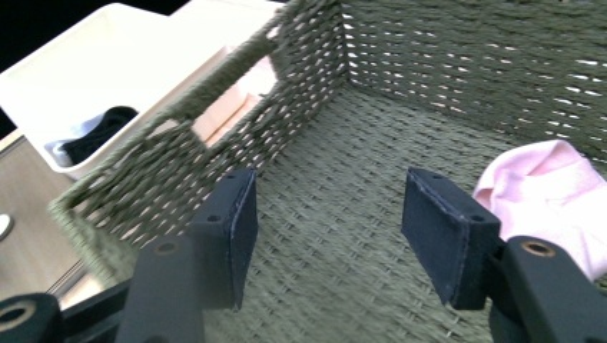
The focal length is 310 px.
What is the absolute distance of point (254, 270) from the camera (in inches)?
9.27

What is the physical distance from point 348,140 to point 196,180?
0.448 ft

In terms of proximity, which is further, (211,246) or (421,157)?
(421,157)

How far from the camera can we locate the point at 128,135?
0.861ft

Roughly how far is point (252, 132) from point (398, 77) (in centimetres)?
14.3

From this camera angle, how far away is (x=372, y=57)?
0.29 metres

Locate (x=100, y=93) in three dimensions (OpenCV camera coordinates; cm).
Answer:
(-29.5, -11.2, 45.0)

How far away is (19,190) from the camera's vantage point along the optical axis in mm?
373

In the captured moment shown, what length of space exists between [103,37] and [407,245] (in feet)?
1.67

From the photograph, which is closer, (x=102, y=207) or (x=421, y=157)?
(x=102, y=207)

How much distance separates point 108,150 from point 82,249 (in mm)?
138

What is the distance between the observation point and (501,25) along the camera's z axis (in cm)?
19.8

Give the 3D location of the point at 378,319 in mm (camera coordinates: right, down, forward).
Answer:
(48, 95, 196)

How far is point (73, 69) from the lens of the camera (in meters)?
0.45

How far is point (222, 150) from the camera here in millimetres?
237

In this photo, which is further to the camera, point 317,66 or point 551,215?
point 317,66

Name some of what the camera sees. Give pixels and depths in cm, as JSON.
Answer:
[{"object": "pink sock", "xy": [551, 192], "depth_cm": 20.2}]

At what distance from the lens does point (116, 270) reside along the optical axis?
0.15 metres
